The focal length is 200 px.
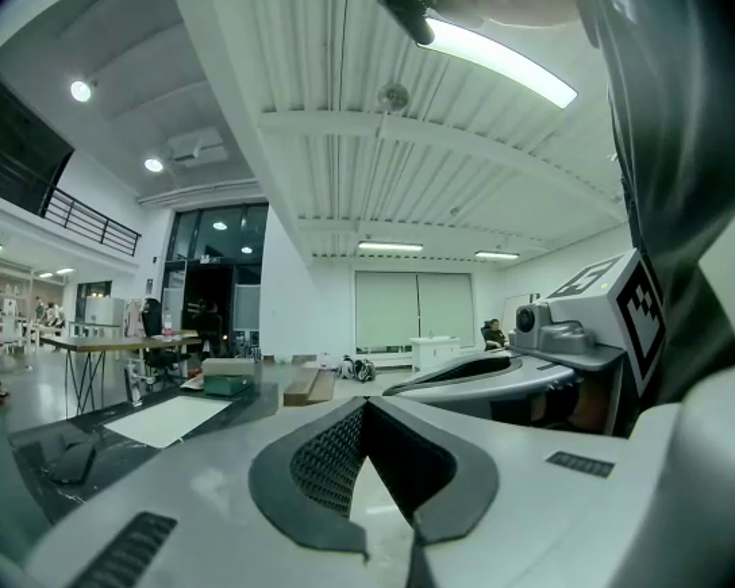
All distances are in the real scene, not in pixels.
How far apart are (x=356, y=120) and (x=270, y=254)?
174.12 inches

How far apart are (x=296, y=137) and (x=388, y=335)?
15.314 ft

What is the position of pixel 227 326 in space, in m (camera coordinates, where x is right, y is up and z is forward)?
(-4.066, -0.934, 5.166)

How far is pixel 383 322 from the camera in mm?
5332

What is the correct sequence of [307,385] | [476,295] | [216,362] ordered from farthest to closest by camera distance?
1. [476,295]
2. [307,385]
3. [216,362]

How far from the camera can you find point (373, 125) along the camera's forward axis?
5.403 feet

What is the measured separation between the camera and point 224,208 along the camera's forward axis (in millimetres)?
5631

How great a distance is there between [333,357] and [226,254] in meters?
4.54

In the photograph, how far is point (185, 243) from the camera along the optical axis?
5.34 meters

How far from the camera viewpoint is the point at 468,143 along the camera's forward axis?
6.025 ft

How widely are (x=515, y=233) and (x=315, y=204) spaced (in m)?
4.35

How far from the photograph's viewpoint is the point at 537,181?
93.44 inches

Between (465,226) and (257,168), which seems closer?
(257,168)

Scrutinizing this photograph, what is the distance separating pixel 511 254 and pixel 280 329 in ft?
21.31

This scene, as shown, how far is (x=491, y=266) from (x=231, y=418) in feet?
22.45

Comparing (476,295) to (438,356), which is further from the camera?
(476,295)

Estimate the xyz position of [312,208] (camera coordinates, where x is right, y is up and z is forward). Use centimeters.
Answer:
(-94.3, 148.7, 332.2)

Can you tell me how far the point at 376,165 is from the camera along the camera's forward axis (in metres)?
2.42

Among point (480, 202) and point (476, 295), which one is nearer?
point (480, 202)

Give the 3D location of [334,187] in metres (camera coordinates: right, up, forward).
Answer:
(-0.487, 1.600, 2.822)

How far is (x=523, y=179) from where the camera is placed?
2387 mm

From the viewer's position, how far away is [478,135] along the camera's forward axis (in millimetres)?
1813

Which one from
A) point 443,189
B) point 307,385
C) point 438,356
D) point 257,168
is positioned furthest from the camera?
point 438,356
